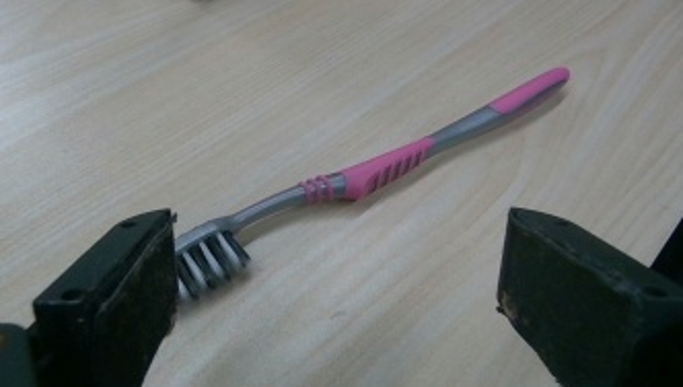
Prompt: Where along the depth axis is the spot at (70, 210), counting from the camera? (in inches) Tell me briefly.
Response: The range from the camera to the spot at (70, 210) is 5.7in.

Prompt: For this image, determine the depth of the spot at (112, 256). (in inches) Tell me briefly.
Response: The distance from the camera to the spot at (112, 256) is 2.8in.

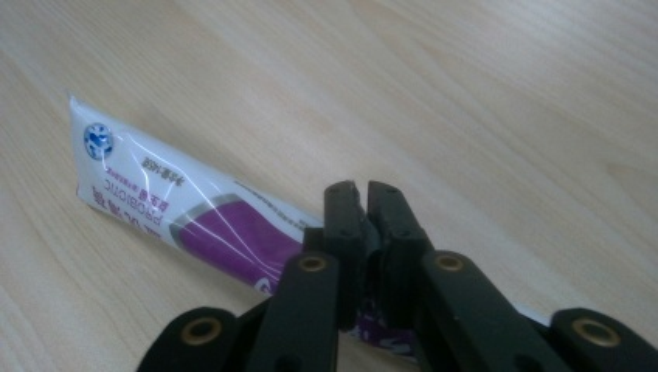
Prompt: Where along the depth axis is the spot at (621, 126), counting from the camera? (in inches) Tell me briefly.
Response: The range from the camera to the spot at (621, 126) is 5.8in.

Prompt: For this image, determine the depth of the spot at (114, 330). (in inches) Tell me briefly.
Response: The distance from the camera to the spot at (114, 330) is 5.1in.

